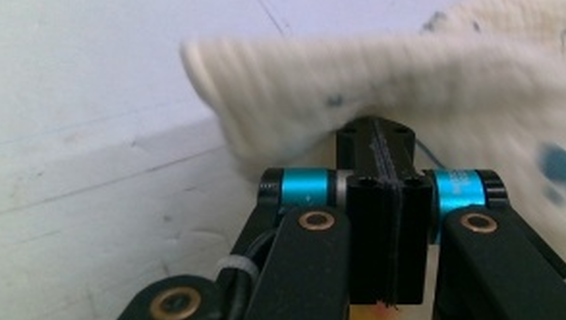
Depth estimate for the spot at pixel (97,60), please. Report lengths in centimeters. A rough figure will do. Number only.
16
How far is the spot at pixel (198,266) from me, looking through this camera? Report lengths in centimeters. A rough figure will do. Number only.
13
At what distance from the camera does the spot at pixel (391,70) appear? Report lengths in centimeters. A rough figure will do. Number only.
11
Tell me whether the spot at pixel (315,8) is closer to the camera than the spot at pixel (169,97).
Nope.
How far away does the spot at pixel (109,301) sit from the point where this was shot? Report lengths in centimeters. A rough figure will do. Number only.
12
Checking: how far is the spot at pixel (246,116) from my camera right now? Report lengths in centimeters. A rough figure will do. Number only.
11
